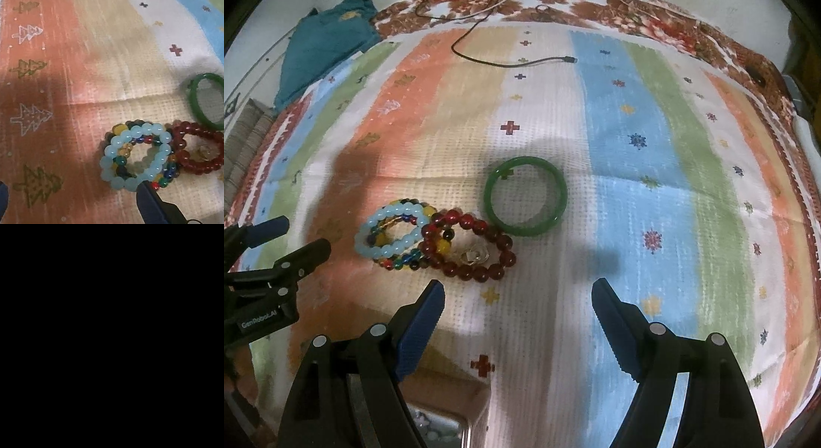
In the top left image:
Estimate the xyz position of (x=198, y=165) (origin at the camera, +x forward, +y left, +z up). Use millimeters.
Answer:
(190, -91, -51)

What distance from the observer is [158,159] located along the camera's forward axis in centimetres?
18.4

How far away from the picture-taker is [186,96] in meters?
0.232

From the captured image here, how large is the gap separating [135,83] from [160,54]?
0.213 ft

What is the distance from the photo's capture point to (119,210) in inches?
6.35

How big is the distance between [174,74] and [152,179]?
133mm

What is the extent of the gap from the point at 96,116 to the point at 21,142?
0.253ft

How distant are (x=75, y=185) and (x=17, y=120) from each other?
3.32 inches

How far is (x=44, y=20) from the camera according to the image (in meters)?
0.257

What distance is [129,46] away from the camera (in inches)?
9.98

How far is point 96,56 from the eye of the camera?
0.237 m

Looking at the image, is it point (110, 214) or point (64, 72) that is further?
point (64, 72)

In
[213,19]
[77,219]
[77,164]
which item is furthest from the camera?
[213,19]

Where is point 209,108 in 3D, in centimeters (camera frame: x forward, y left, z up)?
(22.9, -12.0, 0.7)

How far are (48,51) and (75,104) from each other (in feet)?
0.267

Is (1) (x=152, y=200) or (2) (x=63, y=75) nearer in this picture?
(1) (x=152, y=200)

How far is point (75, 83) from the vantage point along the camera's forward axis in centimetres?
21.4

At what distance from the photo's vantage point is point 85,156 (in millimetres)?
180

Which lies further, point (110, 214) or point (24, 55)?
point (24, 55)

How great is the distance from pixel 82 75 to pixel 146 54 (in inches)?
3.48

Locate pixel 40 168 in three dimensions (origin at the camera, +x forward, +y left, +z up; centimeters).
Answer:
(16.5, 6.2, -5.0)

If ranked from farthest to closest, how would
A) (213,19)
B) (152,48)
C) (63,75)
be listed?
(213,19) > (152,48) > (63,75)

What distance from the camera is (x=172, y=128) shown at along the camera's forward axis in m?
0.209
